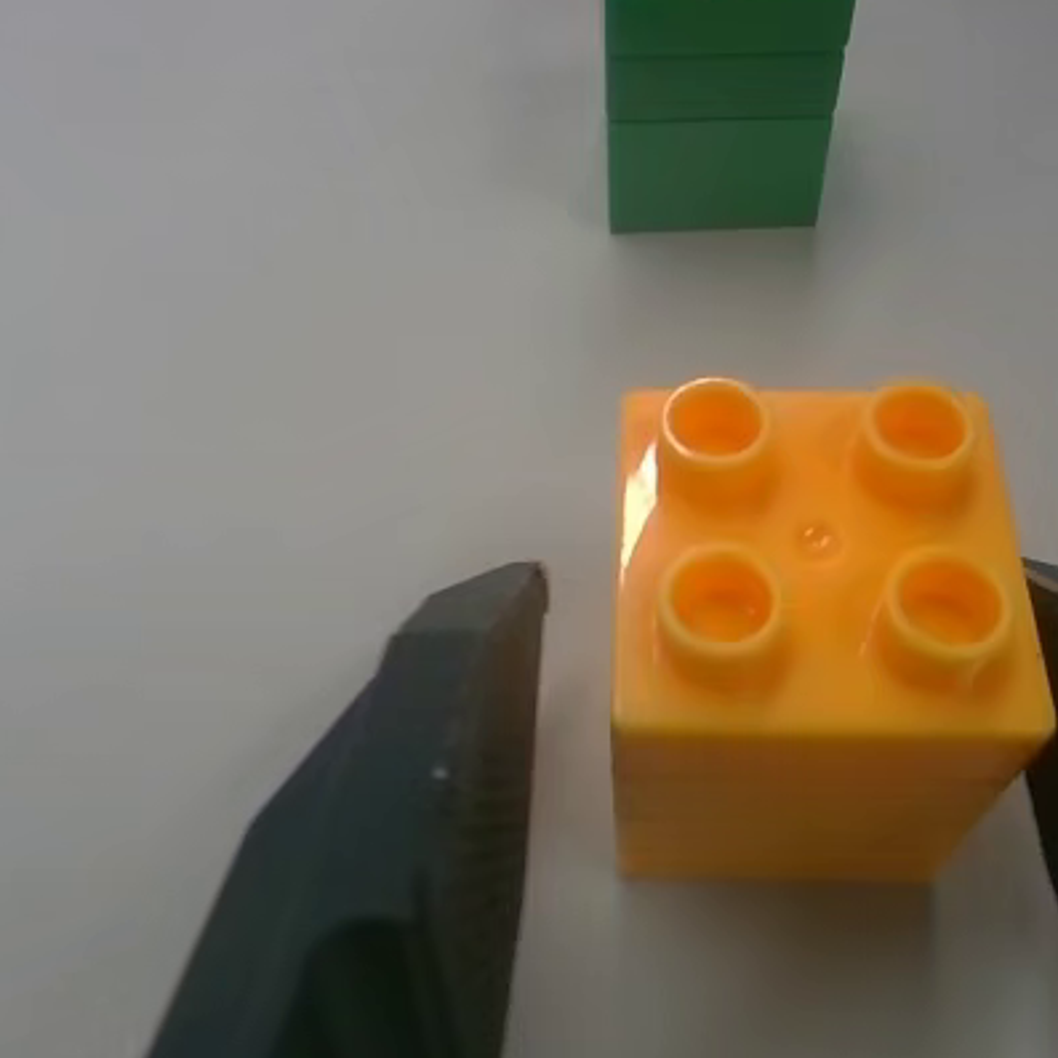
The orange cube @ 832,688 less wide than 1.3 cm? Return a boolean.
False

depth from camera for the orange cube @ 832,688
7.6 cm

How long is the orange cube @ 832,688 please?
4.4 cm

